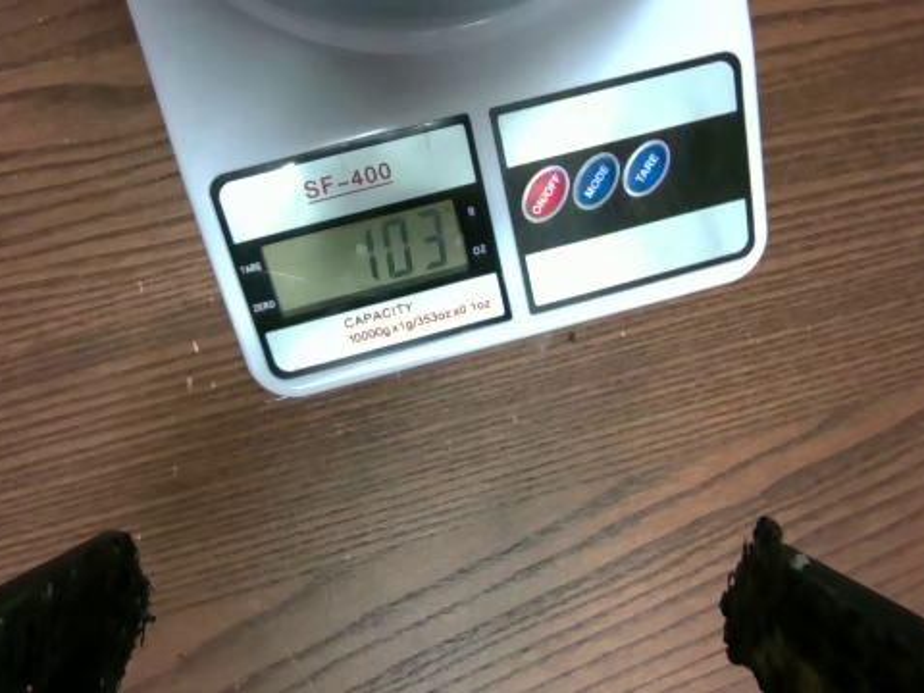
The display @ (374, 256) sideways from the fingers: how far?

left: 0.8 inches

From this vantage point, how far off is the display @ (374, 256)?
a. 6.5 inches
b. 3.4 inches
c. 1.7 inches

a

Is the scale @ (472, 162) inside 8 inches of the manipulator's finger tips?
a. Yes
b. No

a

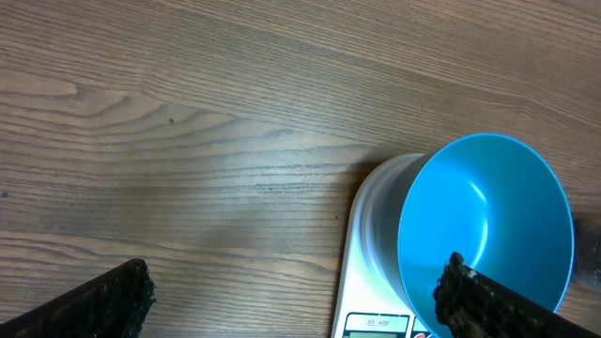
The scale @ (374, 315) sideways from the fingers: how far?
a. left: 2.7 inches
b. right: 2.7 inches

b

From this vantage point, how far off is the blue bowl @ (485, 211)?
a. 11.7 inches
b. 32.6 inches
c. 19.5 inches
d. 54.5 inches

a

